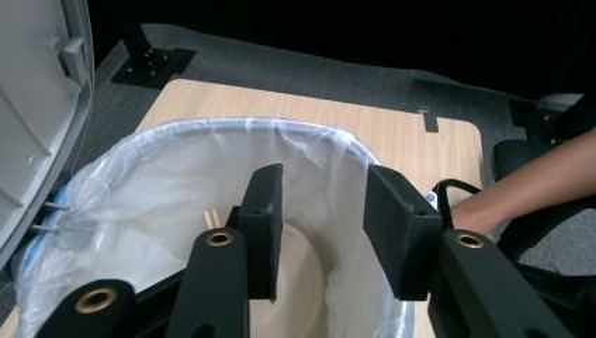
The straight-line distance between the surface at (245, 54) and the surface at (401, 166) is 1.42 metres.
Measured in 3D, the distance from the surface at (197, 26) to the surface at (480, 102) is 1.46 metres.
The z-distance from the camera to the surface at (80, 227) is 0.19 metres.
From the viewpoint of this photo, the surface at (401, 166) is 0.50 metres away.
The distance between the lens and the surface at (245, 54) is 1.68 metres.
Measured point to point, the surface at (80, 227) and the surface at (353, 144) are 0.18 metres apart.
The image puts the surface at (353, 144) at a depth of 0.22 metres.
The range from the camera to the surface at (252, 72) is 1.60 metres.
